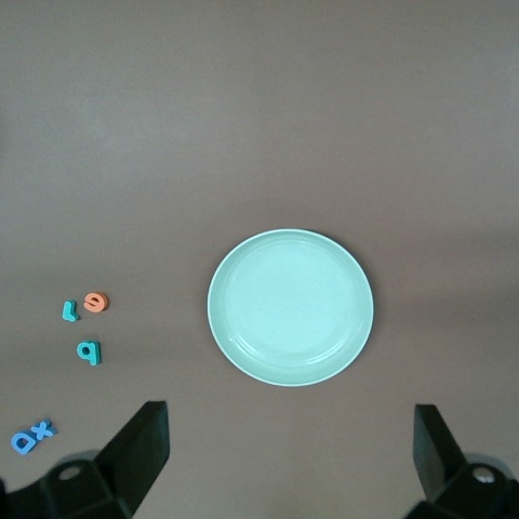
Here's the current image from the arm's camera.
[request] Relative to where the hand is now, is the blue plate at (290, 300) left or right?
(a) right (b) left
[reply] b
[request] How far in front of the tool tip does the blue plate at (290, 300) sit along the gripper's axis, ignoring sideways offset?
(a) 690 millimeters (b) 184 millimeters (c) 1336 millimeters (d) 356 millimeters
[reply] d
